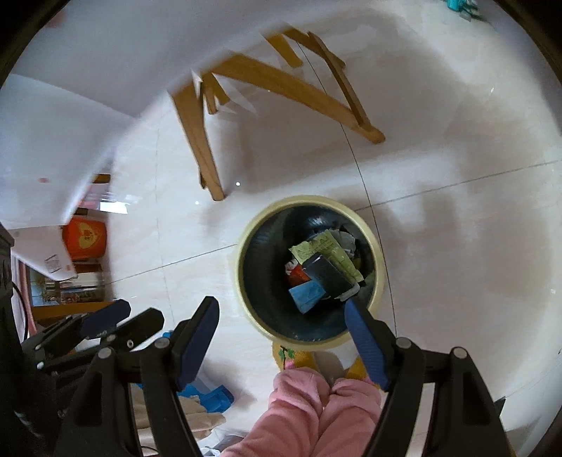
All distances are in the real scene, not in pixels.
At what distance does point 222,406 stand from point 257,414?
0.136 meters

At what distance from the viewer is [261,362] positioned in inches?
23.75

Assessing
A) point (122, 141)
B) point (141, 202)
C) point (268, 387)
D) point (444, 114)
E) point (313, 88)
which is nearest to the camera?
point (313, 88)

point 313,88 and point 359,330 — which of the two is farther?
point 313,88

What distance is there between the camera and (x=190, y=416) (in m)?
0.413

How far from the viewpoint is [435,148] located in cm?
44.0

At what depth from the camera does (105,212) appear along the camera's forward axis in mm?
1034

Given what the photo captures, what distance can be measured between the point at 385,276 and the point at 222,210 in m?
0.519

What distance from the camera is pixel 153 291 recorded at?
791 millimetres

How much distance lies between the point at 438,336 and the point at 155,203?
1.126 m

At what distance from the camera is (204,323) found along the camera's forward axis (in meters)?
0.092

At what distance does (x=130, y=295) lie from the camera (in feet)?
2.853

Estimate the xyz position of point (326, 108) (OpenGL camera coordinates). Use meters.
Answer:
(0.081, 0.245, -0.333)

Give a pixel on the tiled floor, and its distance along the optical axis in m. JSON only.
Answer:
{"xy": [456, 210], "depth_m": 0.420}

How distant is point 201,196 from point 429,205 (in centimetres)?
71.0

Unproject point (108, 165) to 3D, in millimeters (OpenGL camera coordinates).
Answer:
(-1250, 552, -1092)

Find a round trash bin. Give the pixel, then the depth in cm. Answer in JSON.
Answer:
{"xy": [375, 247], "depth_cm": 28.1}

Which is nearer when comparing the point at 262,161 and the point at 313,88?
the point at 313,88

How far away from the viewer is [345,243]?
0.474 meters
